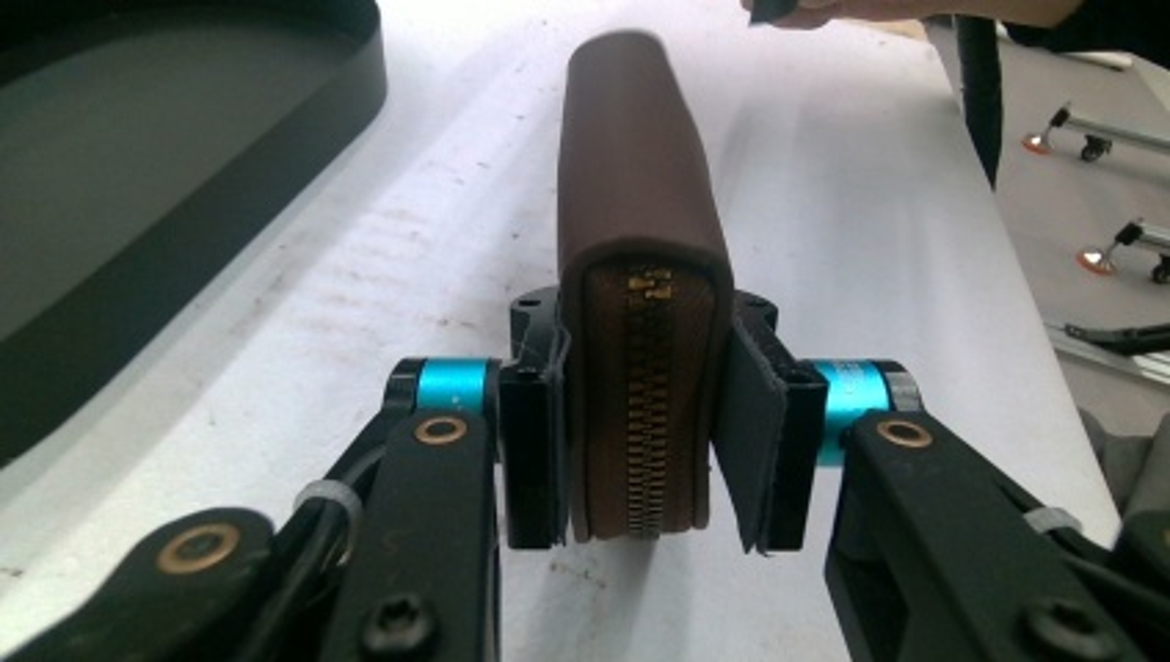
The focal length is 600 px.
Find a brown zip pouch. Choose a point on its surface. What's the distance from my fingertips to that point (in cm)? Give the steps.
Where the fingertips would meet: pixel (636, 370), depth ≈ 11.4 cm
Brown zip pouch: pixel (647, 288), depth ≈ 8.7 cm
Ahead = object depth − fingertip depth = 8.7 − 11.4 = -2.7 cm
Right of the fingertips ≈ -0.1 cm
Down from the fingertips ≈ -1.4 cm
Straight-line distance = √(ahead² + right² + down²) = √((-2.7)² + (-0.1)² + (-1.4)²) = 3.0 cm
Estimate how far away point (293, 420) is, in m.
0.158
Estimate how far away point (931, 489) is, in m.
0.063
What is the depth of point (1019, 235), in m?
1.378
